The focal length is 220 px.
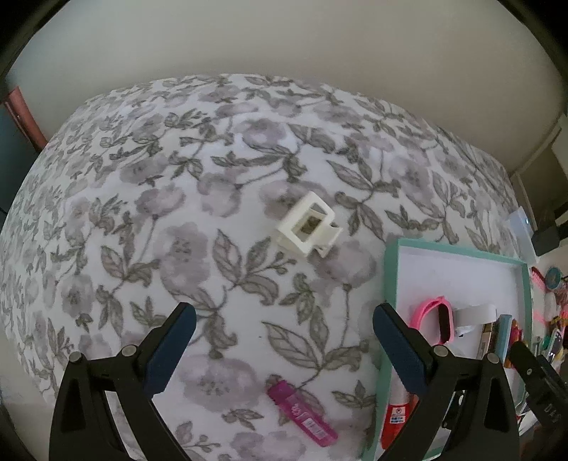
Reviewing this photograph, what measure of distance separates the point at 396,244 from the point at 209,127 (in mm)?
284

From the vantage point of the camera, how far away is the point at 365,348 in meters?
0.17

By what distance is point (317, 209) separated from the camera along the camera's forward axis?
198 mm

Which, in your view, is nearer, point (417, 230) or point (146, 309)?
point (146, 309)

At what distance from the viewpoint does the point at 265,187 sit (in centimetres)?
23.2

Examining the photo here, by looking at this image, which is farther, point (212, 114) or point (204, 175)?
point (212, 114)

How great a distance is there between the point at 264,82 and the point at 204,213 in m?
0.30

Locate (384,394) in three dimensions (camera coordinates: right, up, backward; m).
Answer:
(0.086, -0.127, -0.136)

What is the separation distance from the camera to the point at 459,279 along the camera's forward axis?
0.20 meters

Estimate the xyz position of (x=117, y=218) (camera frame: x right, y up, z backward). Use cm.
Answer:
(-20.4, 3.2, -21.2)

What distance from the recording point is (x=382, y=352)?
17.1 centimetres

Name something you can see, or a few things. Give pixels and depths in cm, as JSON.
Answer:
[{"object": "pink lighter", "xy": [302, 413], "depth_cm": 14.1}, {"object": "white hair clip", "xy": [306, 225], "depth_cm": 20.0}]

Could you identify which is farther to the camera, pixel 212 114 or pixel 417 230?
pixel 212 114

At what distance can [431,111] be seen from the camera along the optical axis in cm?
31.1

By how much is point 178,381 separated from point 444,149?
50.4 cm

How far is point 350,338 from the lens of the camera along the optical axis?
177mm

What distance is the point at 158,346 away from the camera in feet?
0.22

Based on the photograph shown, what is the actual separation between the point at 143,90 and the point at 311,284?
0.56 meters
